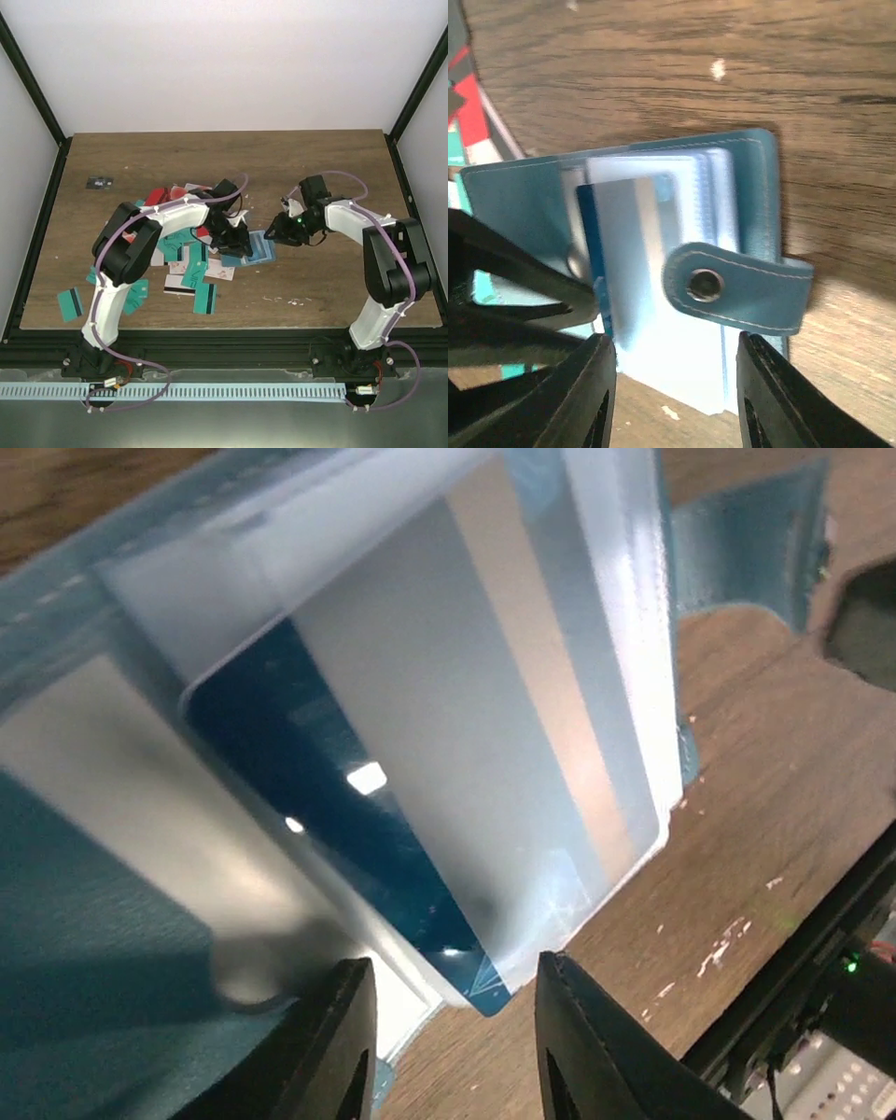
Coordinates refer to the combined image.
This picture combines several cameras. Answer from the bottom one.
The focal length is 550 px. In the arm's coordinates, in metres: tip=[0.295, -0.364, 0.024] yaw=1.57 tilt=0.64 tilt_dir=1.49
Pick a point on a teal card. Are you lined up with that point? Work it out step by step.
Teal card: at (421, 770)
Going straight down, the gripper lands at: (432, 963)
Offset right in the image ≈ -0.001 m
Offset up in the image ≈ 0.039 m
Image right, in the arm's axes = (cos(yaw), sin(yaw)) = (cos(1.57), sin(1.57)) = (0.001, 1.000)
Image up, in the arm's axes = (-sin(yaw), cos(yaw)) = (-1.000, 0.001)
Move = offset right × image right + offset up × image up = -0.001 × (0.001, 1.000) + 0.039 × (-1.000, 0.001) = (-0.039, -0.001) m
New position = tip + move = (0.295, -0.364) + (-0.039, -0.001) = (0.256, -0.365) m
Length of the move = √((-0.039)² + (-0.001)²) = 0.039 m
Lined up (within 0.02 m)? 0.039 ≥ 0.02, so no
